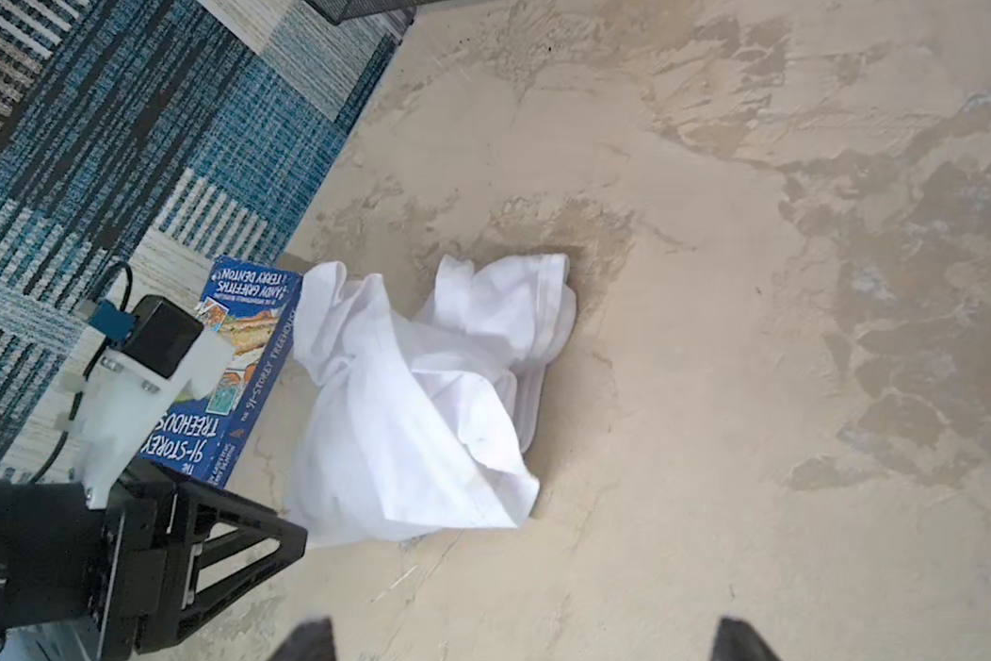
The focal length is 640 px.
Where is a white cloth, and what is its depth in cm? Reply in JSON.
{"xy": [410, 463], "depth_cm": 34.8}
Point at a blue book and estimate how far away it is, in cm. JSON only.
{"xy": [246, 302], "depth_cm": 61.1}
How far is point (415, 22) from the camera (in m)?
0.745
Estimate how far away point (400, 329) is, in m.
0.370
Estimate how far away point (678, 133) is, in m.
0.420
